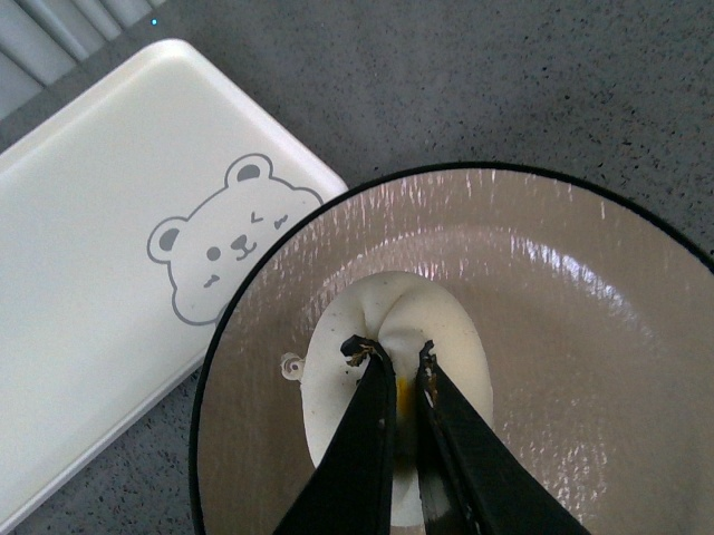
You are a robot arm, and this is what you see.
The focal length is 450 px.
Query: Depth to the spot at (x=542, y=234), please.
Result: 8 inches or so.
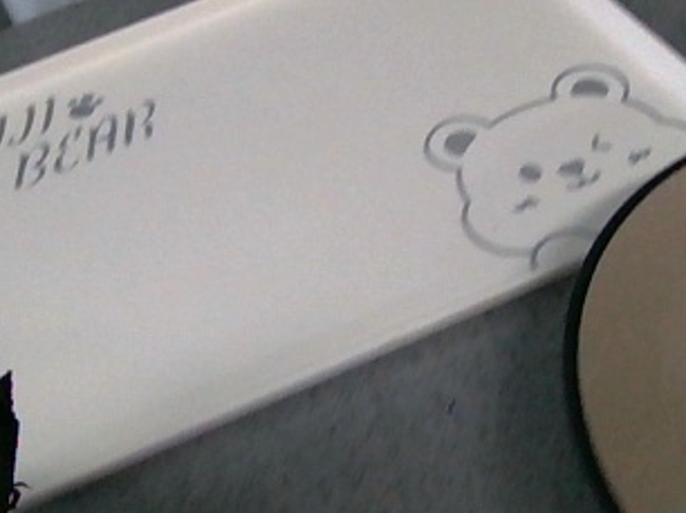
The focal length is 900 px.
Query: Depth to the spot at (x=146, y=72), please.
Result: 20 inches or so.
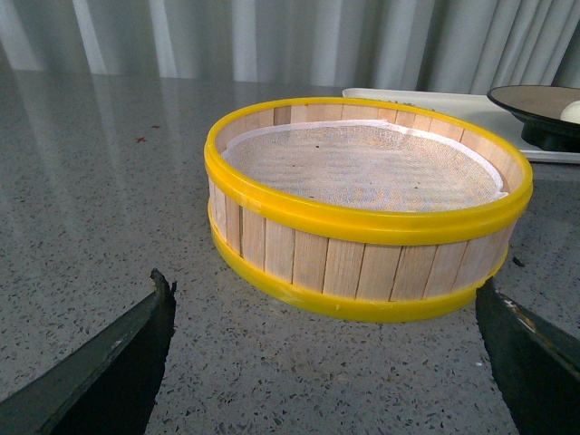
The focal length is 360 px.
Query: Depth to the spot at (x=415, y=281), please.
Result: 7 inches or so.
